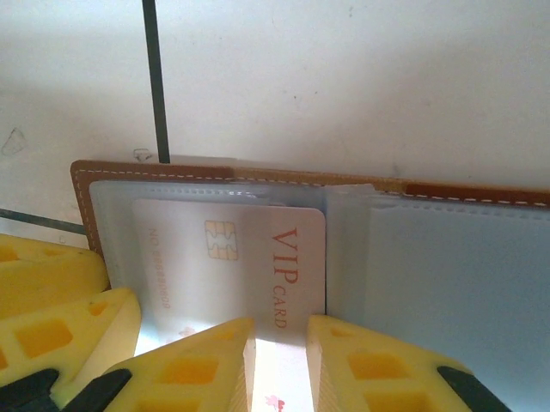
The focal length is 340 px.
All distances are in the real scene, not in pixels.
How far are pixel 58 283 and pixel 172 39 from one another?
0.266ft

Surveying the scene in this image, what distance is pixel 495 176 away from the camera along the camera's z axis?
70mm

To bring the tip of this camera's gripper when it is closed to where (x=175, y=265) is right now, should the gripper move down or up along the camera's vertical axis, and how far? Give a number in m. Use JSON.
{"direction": "up", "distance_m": 0.018}

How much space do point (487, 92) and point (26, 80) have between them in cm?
13.0

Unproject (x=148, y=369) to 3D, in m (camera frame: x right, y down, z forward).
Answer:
(-0.024, 0.031, 0.064)

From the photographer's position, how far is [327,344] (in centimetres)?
7.2

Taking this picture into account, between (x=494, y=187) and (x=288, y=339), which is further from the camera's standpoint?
(x=288, y=339)

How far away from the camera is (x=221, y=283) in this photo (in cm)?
9.4

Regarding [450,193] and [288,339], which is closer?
[450,193]

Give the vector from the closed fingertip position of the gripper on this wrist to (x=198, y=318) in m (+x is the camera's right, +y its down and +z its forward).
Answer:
(-0.025, -0.002, 0.009)

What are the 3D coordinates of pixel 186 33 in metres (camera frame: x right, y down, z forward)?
(-0.022, -0.044, 0.084)

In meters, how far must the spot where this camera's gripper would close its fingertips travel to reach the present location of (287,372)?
0.014

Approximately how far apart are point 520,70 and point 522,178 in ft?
0.069

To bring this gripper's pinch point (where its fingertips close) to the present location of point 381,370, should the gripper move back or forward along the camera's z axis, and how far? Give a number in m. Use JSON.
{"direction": "back", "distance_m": 0.023}

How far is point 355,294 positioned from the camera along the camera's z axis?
82 millimetres

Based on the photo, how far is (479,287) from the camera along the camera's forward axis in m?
0.072

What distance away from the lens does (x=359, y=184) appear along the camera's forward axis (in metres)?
0.079

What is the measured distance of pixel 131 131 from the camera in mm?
100

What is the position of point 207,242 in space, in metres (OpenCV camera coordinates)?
(-0.018, 0.009, 0.091)

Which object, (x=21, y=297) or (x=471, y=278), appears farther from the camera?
(x=21, y=297)

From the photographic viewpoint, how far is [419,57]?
6.8cm

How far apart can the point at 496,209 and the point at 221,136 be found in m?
0.066

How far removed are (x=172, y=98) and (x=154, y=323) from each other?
69mm

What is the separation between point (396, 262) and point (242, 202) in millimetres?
39

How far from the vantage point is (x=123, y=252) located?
0.103 metres
